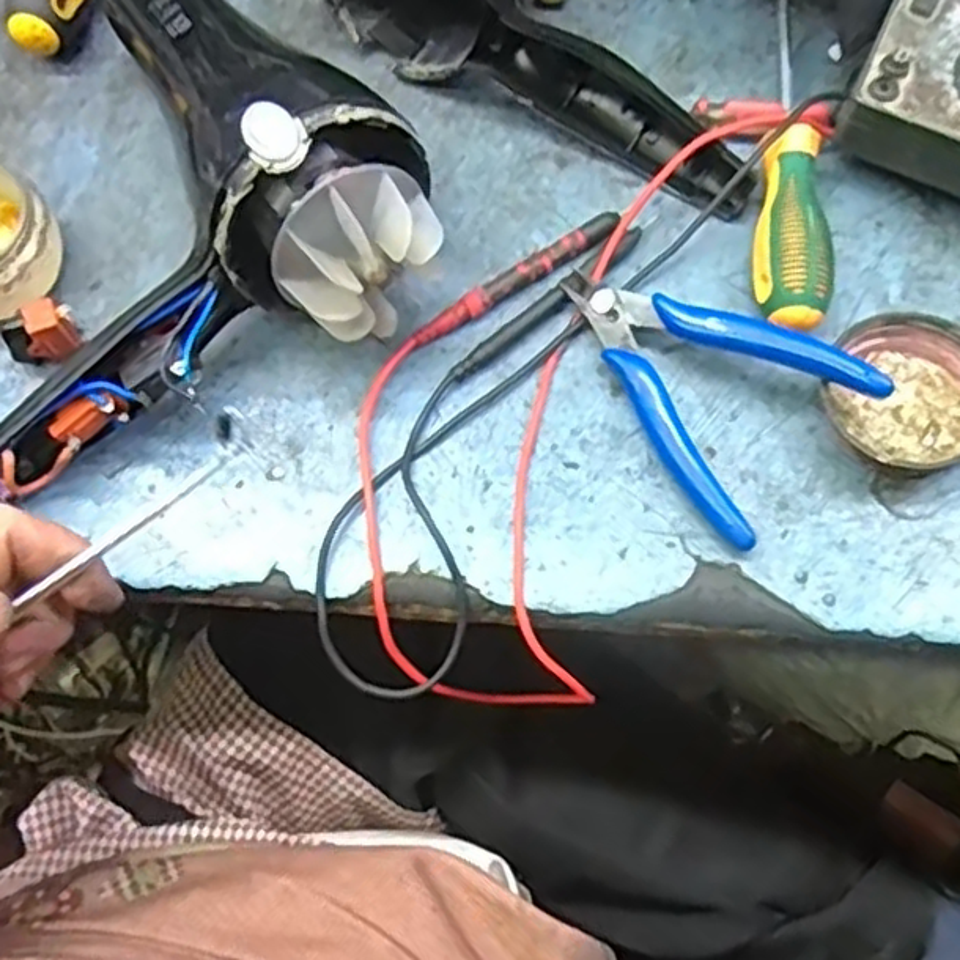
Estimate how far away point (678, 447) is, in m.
0.34
